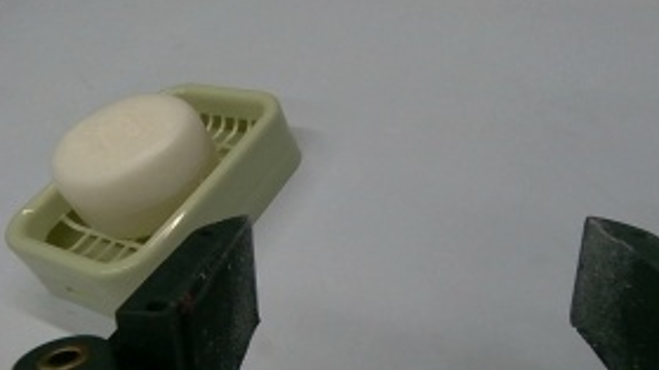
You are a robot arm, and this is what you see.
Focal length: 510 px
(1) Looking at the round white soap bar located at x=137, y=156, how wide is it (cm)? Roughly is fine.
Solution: Roughly 6 cm.
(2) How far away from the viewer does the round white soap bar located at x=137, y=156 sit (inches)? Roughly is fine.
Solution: It's about 8 in away.
